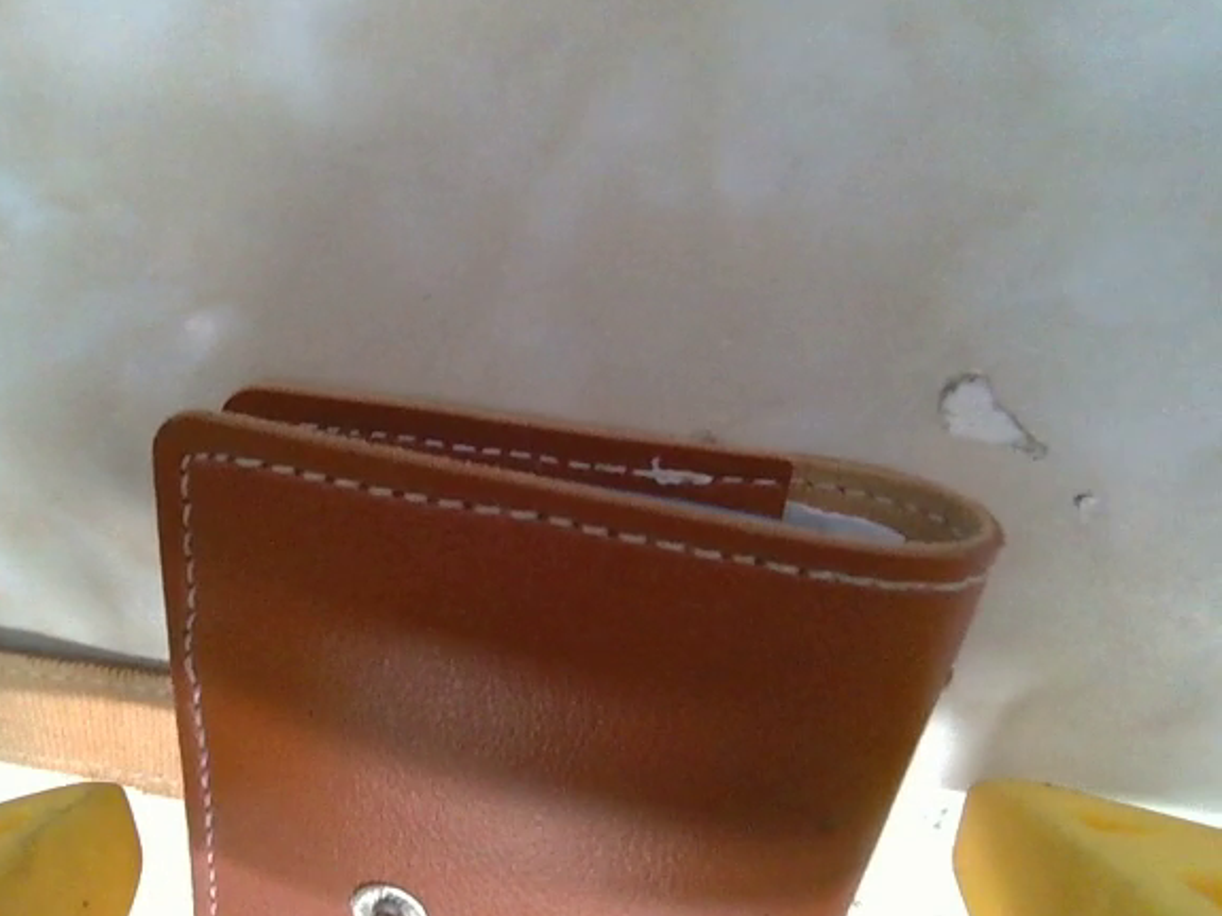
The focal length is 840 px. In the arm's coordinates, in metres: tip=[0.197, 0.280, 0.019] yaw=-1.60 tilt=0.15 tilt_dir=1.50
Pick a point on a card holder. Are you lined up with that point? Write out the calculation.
Card holder: pixel (564, 689)
Going straight down, the gripper lands at: (547, 822)
Gap right in the image ≈ 0.003 m
Gap up in the image ≈ 0.025 m
Image right, in the arm's axes = (cos(yaw), sin(yaw)) = (cos(-1.60), sin(-1.60)) = (-0.029, -1.000)
Image up, in the arm's axes = (-sin(yaw), cos(yaw)) = (1.000, -0.029)
Move = gap right · image right + gap up · image up = 0.003 · (-0.029, -1.000) + 0.025 · (1.000, -0.029) = (0.025, -0.004) m
Target = tip + move = (0.197, 0.280) + (0.025, -0.004) = (0.222, 0.276) m
Length of the move = √(0.025² + (-0.004)²) = 0.025 m
Lined up (within 0.02 m)? 0.025 ≥ 0.02, so no
